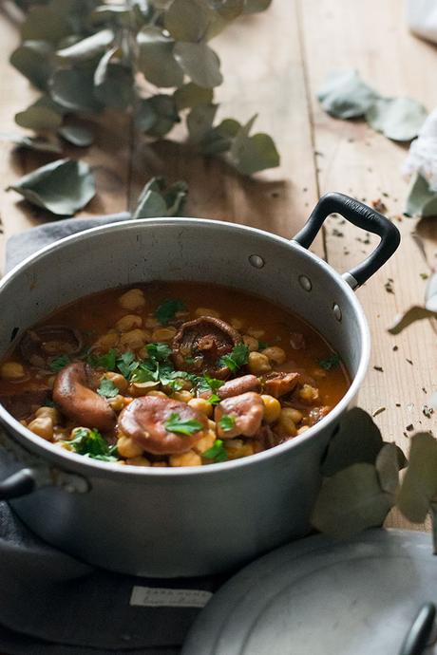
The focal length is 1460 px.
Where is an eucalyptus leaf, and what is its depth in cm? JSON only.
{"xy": [58, 186], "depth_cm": 111.3}
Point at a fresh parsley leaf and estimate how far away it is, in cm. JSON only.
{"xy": [182, 424], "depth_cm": 77.7}
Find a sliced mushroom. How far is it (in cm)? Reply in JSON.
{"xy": [155, 421], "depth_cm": 78.3}
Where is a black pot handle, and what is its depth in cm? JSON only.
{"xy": [360, 221], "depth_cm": 87.9}
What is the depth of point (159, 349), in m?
0.87
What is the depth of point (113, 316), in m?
0.92
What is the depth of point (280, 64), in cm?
130.6
